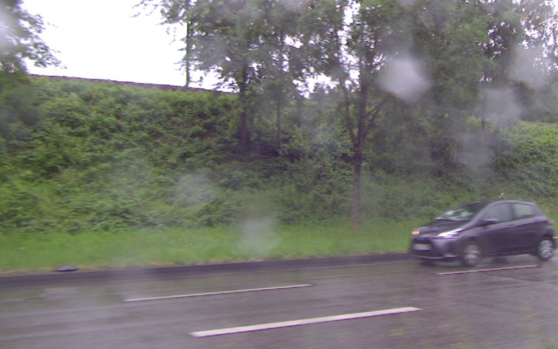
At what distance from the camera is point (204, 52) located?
23.3 meters

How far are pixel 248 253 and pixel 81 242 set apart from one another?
3.86m

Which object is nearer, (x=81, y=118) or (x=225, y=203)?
(x=225, y=203)

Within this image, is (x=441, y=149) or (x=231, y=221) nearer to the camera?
(x=231, y=221)

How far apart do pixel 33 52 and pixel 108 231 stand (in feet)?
29.7

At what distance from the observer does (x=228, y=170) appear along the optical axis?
77.1 ft

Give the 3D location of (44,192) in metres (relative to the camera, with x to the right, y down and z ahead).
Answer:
(-7.12, 0.52, 18.16)

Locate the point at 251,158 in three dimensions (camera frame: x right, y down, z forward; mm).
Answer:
(-1166, -652, 25164)

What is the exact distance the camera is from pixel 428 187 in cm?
2627

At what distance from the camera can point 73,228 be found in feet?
56.8

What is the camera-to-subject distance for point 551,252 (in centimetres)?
1415

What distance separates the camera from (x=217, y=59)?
2686 centimetres

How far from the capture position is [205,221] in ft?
63.1

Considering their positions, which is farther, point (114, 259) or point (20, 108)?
point (20, 108)

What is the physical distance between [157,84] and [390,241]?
17.7 meters

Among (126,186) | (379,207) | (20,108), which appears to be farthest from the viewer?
(379,207)

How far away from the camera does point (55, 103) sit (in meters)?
24.1

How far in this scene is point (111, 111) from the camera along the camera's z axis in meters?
25.8

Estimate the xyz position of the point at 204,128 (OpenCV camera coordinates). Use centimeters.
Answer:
(-342, -202, 2692)

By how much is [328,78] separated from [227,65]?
189 inches

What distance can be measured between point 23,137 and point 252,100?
879cm

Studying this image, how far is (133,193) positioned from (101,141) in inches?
168

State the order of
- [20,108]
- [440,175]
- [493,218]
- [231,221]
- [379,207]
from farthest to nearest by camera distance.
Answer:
1. [440,175]
2. [379,207]
3. [231,221]
4. [20,108]
5. [493,218]
